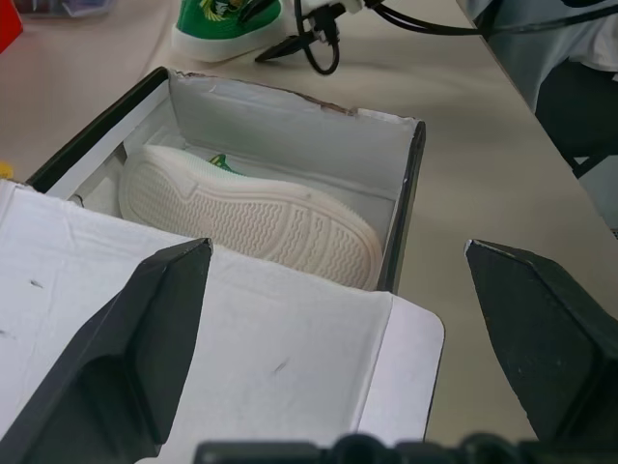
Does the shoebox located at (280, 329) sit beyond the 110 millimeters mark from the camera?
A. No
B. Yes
B. Yes
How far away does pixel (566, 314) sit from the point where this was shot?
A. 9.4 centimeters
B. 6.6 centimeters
B. 6.6 centimeters
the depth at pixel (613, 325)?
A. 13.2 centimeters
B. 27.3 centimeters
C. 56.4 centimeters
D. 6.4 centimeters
D. 6.4 centimeters
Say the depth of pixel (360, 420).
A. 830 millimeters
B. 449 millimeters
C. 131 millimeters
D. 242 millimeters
C. 131 millimeters
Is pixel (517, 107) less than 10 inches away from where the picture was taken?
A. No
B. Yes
A. No
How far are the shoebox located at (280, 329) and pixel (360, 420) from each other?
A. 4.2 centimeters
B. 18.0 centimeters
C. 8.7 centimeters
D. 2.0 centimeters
A. 4.2 centimeters
